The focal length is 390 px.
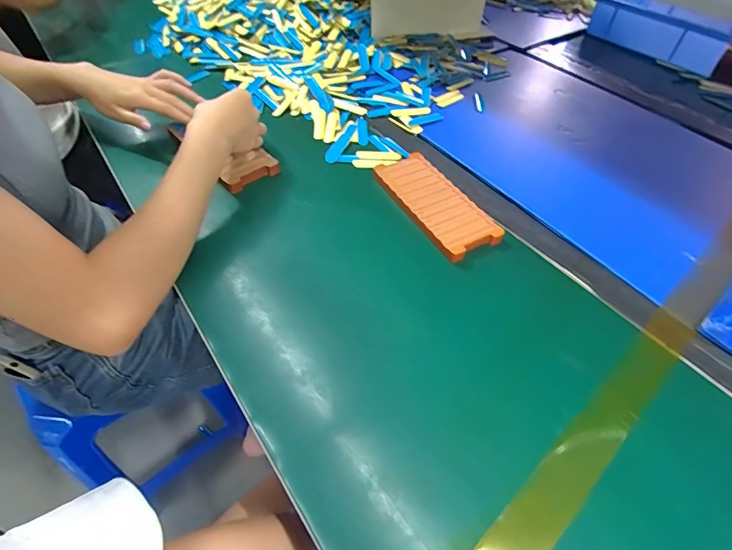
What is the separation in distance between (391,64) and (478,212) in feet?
1.476

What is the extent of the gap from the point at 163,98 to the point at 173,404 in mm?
767

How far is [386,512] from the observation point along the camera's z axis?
280 millimetres

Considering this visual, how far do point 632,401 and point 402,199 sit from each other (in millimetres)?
316

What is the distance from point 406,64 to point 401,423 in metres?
0.684

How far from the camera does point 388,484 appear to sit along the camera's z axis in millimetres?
296

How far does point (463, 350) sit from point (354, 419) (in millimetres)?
131

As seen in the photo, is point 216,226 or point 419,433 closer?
point 419,433

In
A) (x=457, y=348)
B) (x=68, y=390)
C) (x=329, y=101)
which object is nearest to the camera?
(x=457, y=348)

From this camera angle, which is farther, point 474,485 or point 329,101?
point 329,101

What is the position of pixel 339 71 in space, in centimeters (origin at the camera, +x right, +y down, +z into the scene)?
(-4.8, -36.5, 70.9)

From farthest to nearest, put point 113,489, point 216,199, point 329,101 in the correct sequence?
point 329,101
point 216,199
point 113,489

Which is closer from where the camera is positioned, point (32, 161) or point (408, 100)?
point (32, 161)

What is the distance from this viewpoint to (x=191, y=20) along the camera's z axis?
0.914 meters

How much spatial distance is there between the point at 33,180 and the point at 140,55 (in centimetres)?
60.5

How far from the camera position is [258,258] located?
0.451 meters

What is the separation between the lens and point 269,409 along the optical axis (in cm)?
32.0

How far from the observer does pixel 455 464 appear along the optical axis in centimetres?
32.3

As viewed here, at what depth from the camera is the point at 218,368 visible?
664mm

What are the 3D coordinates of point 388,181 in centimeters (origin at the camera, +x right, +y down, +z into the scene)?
(2.8, -12.0, 50.3)

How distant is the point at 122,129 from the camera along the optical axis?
0.605 m

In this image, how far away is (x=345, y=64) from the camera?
0.728 meters

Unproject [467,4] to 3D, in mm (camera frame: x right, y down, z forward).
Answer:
(212, -561, 818)
